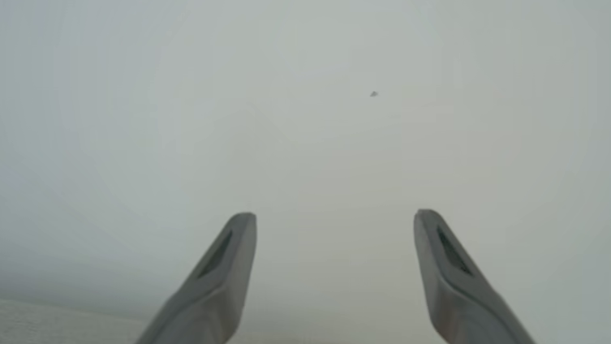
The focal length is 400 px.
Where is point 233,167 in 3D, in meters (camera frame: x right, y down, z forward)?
(-0.069, -0.004, 0.395)

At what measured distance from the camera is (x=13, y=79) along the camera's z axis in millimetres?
362

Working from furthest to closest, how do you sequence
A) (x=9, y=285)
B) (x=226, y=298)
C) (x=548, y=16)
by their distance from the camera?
1. (x=9, y=285)
2. (x=548, y=16)
3. (x=226, y=298)

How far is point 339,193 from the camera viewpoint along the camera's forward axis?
408 mm

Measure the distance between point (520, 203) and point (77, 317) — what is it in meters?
0.430

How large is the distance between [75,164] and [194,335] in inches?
14.60

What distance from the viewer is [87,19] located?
0.346m

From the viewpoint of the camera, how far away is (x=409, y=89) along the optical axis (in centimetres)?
36.9

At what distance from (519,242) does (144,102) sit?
418mm

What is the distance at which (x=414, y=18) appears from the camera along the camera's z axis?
34.6cm

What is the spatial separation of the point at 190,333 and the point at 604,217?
0.507 metres

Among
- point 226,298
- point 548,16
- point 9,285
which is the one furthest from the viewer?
point 9,285

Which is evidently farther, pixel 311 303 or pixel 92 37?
pixel 311 303

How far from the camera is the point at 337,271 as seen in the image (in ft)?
1.459

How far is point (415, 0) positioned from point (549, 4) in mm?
120

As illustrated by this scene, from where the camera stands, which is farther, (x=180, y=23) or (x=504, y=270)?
(x=504, y=270)

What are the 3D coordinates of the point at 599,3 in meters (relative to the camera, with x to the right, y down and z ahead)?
(0.259, -0.150, 0.337)

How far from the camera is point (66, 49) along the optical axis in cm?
35.4

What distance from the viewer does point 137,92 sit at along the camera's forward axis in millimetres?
368

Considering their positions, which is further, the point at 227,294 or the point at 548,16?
the point at 548,16

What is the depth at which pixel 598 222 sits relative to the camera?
16.76 inches

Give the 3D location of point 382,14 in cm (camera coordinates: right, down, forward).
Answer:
(6.5, -13.2, 34.5)

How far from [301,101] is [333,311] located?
0.826 ft
